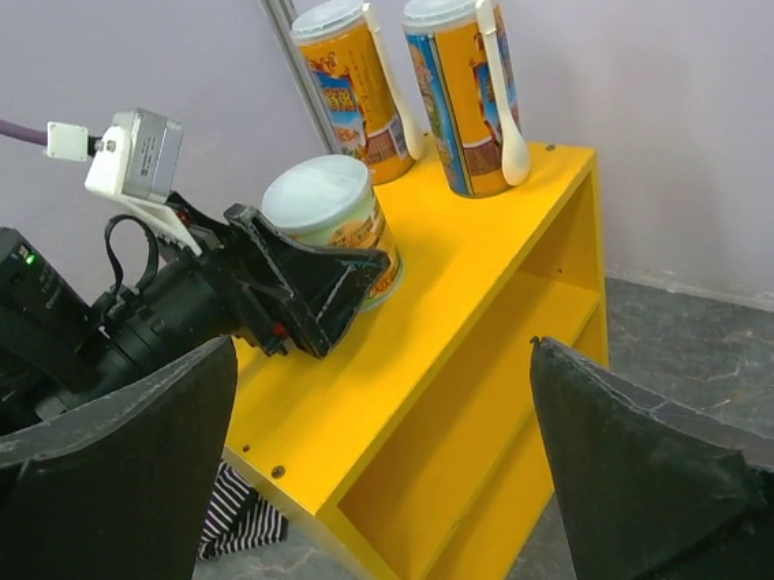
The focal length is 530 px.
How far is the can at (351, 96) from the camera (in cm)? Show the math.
True size: about 15.1 cm
Edge pixels: (323, 4), (379, 184)
Size in pixels = sqrt((379 - 323)^2 + (184 - 4)^2) = 189 px
Depth = focal length * true size / size in pixels = 530 * 15.1 / 189 = 42.3 cm
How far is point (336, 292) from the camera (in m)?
0.323
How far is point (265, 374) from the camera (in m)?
0.363
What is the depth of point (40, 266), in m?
0.238
